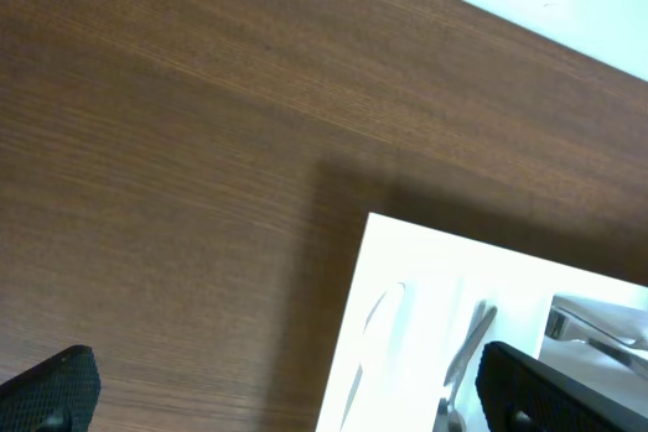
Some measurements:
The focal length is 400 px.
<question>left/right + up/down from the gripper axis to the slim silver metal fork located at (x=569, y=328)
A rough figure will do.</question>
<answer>Move the gripper 27 centimetres to the right and 19 centimetres down.</answer>
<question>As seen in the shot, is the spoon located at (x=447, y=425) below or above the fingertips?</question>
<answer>The spoon located at (x=447, y=425) appears below the fingertips in the shot.</answer>
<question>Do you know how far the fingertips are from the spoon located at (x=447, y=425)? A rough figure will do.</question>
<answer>Close to 35 centimetres.</answer>
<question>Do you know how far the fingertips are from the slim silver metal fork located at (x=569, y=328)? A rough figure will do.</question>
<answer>Close to 41 centimetres.</answer>
